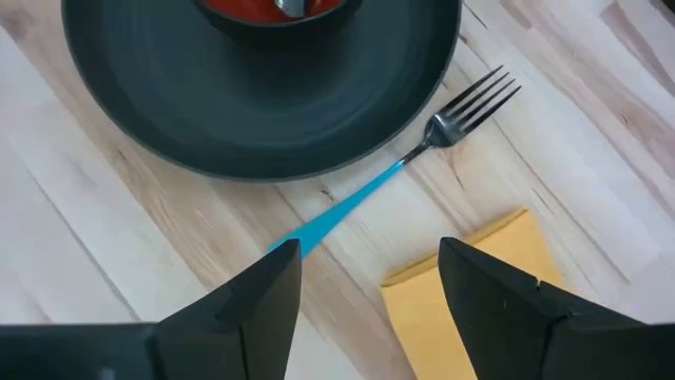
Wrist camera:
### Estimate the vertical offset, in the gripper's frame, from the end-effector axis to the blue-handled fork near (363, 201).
down: 1.3 inches

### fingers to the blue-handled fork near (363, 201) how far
~5.0 inches

